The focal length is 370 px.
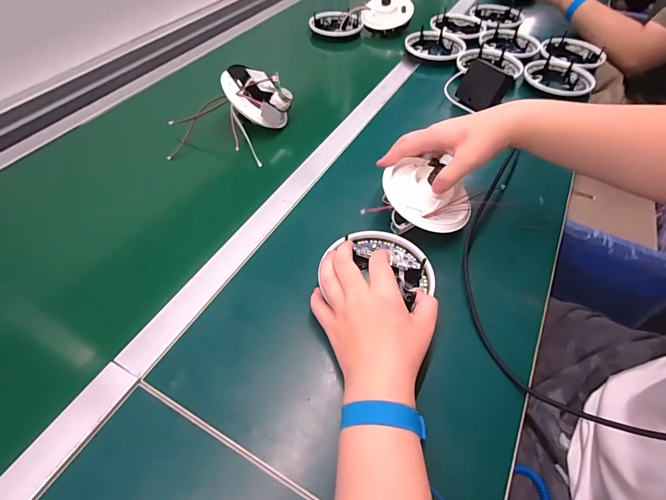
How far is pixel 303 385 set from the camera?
368 mm

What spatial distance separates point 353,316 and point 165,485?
22.4cm

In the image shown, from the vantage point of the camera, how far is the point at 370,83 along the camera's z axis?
1.31 m

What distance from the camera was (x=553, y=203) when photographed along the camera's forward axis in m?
0.53

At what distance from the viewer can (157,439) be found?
0.34 meters

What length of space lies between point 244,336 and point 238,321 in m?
0.02

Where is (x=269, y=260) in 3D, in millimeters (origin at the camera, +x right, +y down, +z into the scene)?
(-81, 14, 462)

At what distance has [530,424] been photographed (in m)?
0.47

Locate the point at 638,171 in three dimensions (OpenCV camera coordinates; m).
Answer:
(0.329, -0.084, 0.394)

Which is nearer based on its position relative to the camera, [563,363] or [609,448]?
[609,448]

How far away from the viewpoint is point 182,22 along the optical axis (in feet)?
3.13

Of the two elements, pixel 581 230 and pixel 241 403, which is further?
pixel 581 230

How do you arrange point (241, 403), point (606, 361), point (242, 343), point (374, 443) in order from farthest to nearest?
point (606, 361) > point (242, 343) > point (241, 403) > point (374, 443)

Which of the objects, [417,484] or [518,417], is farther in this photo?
[518,417]

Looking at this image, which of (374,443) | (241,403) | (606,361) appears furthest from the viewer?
(606,361)

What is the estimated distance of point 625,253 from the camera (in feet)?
2.28

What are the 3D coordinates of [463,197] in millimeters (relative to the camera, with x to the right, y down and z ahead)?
(171, -69, 478)

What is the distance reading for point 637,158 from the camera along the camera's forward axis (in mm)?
388

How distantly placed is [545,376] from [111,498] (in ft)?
1.75

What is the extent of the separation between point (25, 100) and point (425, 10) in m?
1.26

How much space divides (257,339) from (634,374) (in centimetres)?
45.6

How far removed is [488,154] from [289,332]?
0.30 m

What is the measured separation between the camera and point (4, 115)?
69.7 cm
